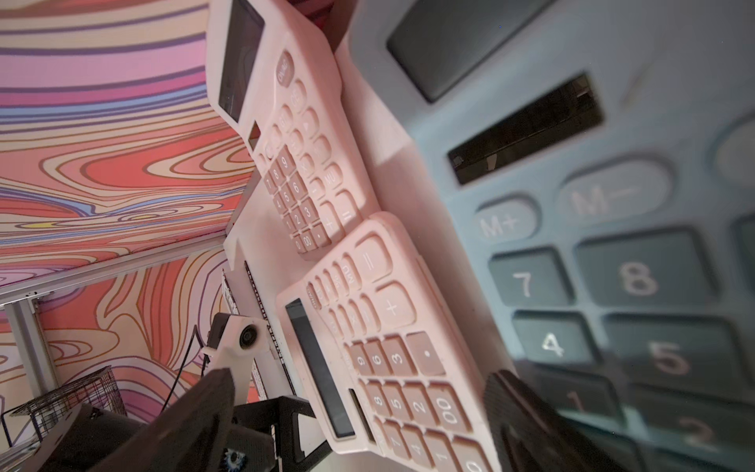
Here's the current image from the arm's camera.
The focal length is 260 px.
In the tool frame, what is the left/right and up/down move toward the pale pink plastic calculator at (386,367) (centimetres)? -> The sideways and vertical offset from the gripper's axis to the pale pink plastic calculator at (386,367) is 1.0cm to the right and 3.0cm down.
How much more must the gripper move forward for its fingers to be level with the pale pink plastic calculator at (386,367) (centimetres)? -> That'd be 3.2cm.
